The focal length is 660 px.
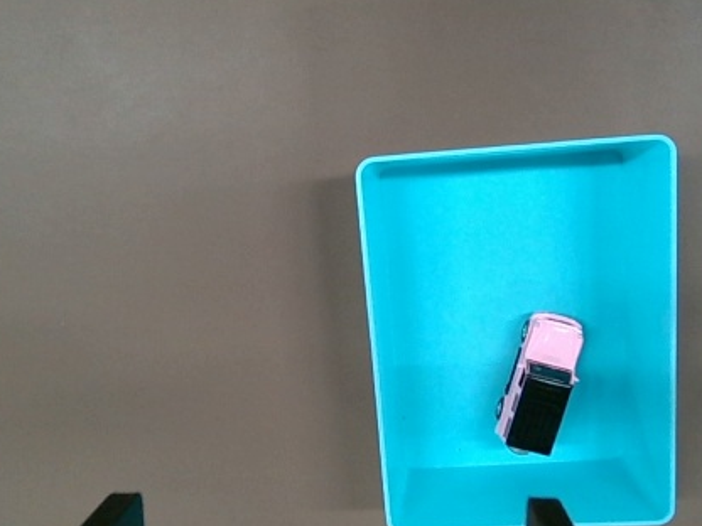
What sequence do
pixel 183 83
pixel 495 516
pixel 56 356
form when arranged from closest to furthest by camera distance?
pixel 495 516 < pixel 183 83 < pixel 56 356

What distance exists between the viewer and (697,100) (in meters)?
0.554

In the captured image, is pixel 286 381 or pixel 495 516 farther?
pixel 286 381

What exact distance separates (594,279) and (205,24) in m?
0.419

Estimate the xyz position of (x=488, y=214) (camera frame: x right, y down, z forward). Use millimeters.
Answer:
(125, -43, 589)

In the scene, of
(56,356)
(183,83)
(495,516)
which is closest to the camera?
(495,516)

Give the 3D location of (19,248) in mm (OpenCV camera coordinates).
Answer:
(-318, -13, 641)

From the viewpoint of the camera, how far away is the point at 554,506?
13.8 cm

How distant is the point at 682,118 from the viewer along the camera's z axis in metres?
0.558

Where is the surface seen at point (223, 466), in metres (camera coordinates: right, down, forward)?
(-0.127, 0.204, 0.657)

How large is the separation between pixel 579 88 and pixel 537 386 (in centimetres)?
26.3

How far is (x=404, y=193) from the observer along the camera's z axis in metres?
0.594

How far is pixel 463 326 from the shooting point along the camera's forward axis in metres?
0.609

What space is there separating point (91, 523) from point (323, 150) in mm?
488

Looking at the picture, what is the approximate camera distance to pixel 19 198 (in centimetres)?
63.3

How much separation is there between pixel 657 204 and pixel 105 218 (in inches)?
19.17

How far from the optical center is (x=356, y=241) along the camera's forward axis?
60.6 centimetres

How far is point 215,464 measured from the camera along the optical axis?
2.156ft

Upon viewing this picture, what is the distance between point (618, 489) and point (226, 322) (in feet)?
1.279

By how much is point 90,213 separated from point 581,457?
1.720 feet

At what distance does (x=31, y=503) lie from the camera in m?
0.686

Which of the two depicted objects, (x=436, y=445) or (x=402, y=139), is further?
(x=436, y=445)

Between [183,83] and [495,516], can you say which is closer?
[495,516]
